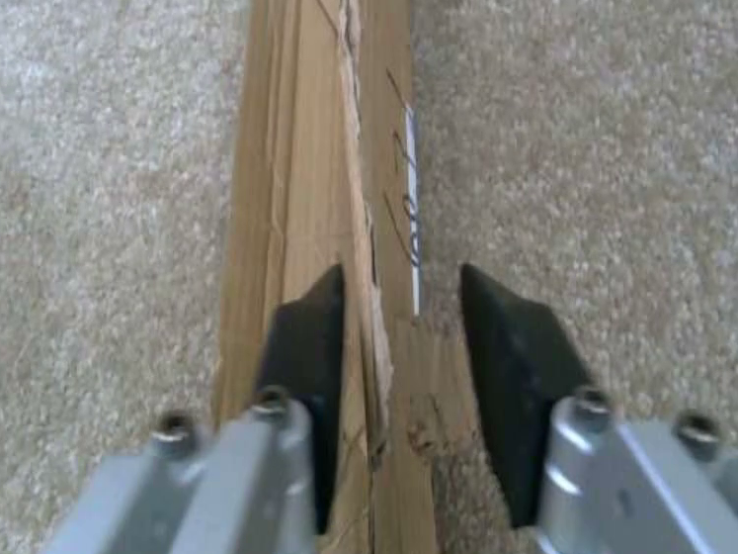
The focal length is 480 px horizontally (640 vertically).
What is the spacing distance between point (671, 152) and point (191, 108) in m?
0.17

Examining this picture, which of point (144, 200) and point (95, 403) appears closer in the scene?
point (95, 403)

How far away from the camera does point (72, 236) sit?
174 mm

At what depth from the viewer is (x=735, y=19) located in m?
0.18

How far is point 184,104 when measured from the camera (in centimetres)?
18.9

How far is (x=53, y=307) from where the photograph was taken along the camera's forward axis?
16.5 centimetres

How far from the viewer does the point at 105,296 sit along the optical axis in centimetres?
16.5

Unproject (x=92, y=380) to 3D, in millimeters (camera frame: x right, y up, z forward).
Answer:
(-91, -26, 155)

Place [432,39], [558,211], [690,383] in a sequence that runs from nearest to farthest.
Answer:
[690,383] → [558,211] → [432,39]

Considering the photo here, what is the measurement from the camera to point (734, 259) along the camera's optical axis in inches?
5.85

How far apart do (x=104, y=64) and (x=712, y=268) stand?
0.23 metres

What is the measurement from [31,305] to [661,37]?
0.785 feet

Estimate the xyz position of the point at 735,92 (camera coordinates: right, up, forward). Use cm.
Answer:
(12.7, 4.8, 16.8)

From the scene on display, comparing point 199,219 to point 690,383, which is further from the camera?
point 199,219

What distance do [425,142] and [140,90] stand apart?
0.12 meters

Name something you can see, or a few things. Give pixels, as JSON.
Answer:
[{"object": "cardboard strip", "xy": [324, 178]}]

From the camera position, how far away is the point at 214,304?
159mm

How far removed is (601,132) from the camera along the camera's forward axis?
0.17 meters
